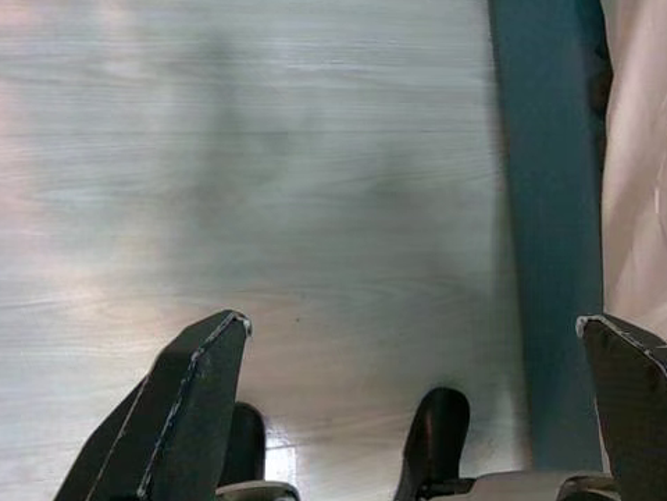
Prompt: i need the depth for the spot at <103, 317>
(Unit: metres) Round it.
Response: 0.62m

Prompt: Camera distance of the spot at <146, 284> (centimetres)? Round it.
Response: 62cm

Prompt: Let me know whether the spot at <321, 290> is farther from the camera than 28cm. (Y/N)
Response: Y

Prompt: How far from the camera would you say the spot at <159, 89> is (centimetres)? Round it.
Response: 64cm

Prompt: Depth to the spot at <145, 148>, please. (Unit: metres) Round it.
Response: 0.63m

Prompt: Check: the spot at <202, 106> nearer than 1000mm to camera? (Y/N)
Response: Y

